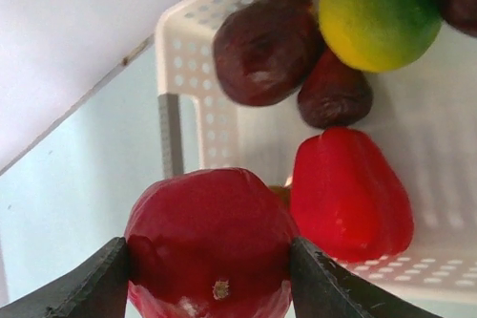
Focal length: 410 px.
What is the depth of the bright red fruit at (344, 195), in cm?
25.9
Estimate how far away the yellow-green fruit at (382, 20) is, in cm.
23.2
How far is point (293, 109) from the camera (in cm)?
34.1
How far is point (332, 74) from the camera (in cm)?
27.2
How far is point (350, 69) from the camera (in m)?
0.270
